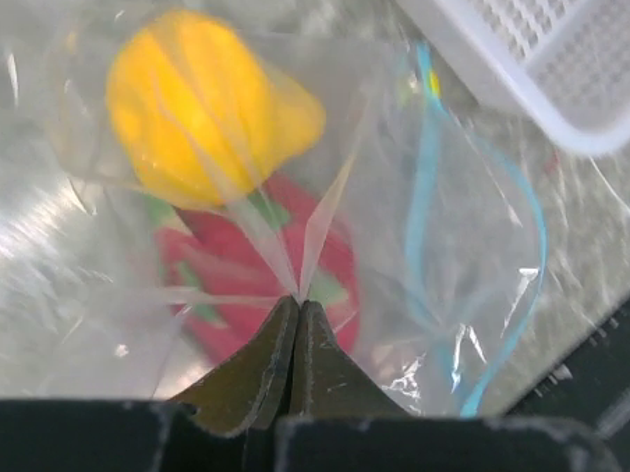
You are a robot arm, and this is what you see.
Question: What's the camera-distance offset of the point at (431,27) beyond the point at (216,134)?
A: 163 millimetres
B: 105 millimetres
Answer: B

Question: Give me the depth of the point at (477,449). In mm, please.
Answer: 32 millimetres

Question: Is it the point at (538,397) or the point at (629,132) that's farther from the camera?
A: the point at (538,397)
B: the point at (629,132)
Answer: A

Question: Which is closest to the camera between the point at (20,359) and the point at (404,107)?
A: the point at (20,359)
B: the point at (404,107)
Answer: A

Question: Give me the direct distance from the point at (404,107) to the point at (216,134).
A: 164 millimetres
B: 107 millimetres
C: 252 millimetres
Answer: A

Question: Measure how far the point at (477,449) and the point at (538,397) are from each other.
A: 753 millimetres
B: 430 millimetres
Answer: B

